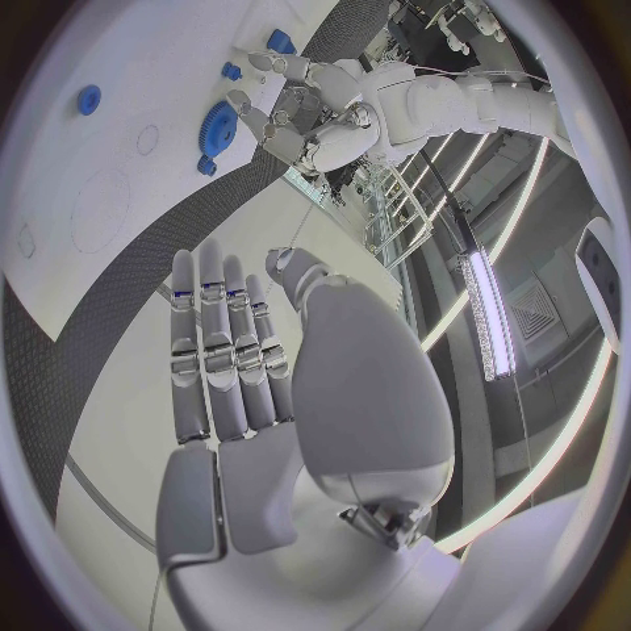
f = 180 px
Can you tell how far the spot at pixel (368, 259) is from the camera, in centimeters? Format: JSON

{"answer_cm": 151}

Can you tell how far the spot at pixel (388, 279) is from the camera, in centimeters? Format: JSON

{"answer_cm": 159}

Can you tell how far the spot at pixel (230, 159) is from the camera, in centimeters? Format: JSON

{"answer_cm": 23}

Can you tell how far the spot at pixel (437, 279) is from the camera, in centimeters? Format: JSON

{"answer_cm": 269}

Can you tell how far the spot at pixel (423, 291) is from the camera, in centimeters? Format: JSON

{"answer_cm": 289}

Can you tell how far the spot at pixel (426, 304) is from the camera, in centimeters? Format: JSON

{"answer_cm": 275}

